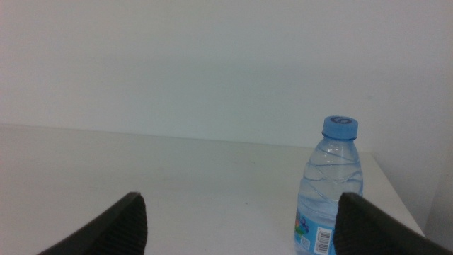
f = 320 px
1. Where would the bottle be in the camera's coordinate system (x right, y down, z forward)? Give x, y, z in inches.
(4.1, 1.8, 12.3)
